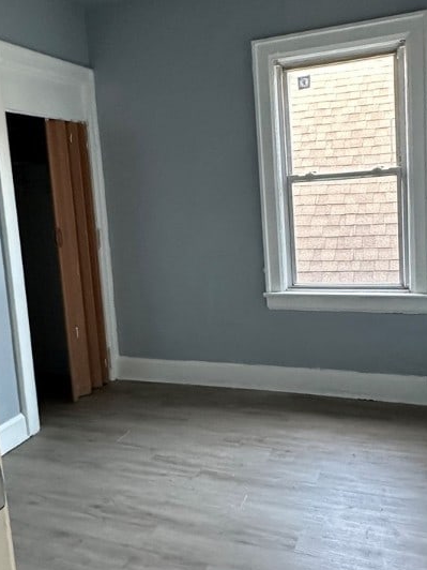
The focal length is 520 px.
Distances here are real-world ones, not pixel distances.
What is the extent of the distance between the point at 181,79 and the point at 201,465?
95.3 inches

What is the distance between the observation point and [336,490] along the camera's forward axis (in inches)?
93.4

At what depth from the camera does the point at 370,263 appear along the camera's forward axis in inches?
126

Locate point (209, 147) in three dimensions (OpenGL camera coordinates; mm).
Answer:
(-27, 927, -3428)

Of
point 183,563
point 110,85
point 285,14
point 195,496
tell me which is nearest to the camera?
point 183,563

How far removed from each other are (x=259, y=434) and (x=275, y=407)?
0.36m

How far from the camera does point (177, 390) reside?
146 inches

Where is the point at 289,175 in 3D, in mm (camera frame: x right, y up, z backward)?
(491, 708, -3272)

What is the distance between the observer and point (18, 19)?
310cm

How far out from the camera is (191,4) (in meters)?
3.30

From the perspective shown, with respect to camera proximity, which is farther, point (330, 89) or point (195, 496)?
point (330, 89)

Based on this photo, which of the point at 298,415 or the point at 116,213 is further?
the point at 116,213

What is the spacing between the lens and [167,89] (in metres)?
3.47

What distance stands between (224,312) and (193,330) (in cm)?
28

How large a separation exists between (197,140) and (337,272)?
50.6 inches

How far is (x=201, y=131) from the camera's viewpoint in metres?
3.42

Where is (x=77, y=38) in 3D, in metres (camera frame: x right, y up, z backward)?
(-0.95, 1.74, -3.58)

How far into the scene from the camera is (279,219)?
3319 mm

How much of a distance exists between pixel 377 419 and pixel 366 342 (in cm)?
48

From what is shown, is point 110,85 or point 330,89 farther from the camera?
point 110,85

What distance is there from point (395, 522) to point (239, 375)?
1652 millimetres

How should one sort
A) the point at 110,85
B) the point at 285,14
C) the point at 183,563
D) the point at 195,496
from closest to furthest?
the point at 183,563 → the point at 195,496 → the point at 285,14 → the point at 110,85

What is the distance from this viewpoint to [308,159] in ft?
10.6
